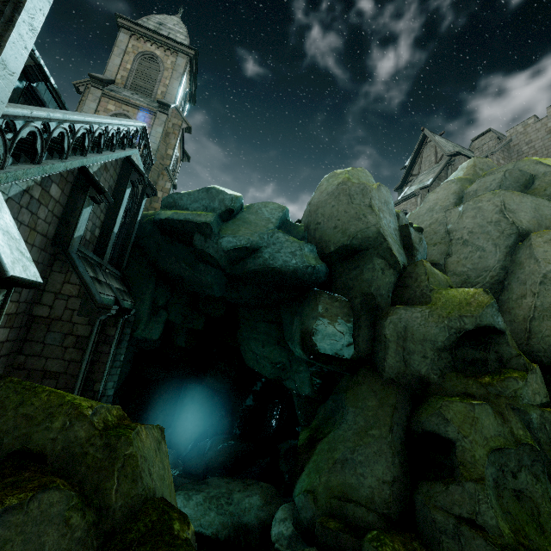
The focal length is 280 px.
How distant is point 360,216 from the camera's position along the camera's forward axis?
455 inches

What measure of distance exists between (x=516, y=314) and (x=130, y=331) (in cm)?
1788

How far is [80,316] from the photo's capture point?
7473 mm

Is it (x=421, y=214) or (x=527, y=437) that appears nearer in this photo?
(x=527, y=437)

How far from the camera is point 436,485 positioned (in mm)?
7887

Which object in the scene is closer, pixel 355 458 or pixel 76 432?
pixel 76 432

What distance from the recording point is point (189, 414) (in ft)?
73.2

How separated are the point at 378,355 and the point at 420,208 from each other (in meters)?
11.9

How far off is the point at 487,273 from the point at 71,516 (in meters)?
15.9

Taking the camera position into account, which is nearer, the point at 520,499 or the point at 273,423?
the point at 520,499

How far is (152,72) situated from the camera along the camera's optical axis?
20.4 metres

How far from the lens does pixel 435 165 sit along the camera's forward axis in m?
30.7

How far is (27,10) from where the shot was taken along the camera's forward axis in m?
3.56

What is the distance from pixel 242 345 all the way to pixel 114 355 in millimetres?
6974

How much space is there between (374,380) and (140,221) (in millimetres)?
14597

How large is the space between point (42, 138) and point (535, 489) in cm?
1535

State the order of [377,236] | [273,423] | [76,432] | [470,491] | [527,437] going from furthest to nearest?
[273,423] > [377,236] > [527,437] > [470,491] > [76,432]

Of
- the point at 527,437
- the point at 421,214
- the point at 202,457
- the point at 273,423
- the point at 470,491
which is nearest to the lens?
the point at 470,491

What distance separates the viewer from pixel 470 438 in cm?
795

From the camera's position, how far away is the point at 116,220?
10.9 meters

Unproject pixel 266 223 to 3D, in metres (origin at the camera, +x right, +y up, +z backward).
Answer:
(-0.44, 2.53, -13.38)

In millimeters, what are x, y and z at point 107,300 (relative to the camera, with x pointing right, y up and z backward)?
(-5799, -875, -9492)

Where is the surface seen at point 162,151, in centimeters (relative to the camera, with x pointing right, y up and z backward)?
(-799, 878, -1945)
